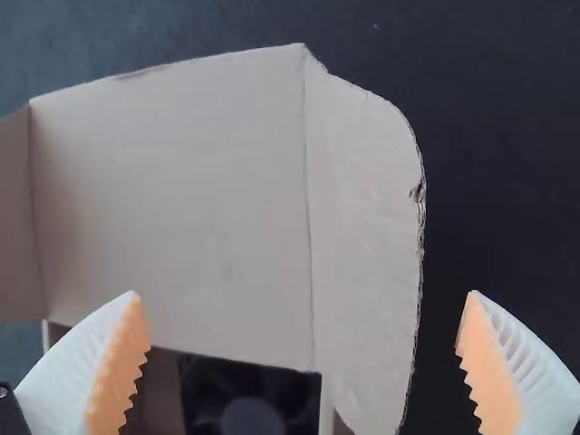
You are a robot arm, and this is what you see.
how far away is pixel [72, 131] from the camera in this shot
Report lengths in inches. Along the camera's viewing axis, pixel [72, 131] is 8.8 in out.
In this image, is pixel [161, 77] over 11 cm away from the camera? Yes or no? yes
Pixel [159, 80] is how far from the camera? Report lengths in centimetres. Pixel [159, 80] lies at roughly 20.5 cm from the camera.
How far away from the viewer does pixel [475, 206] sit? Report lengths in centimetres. In this image, the depth of pixel [475, 206] is roughly 25.9 cm.
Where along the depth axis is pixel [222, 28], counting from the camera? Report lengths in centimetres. The distance from the camera to pixel [222, 28] is 32.7 cm.
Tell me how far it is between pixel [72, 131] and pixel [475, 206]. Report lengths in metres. The 3D distance between pixel [72, 131] and pixel [475, 206] comes to 0.217 m.
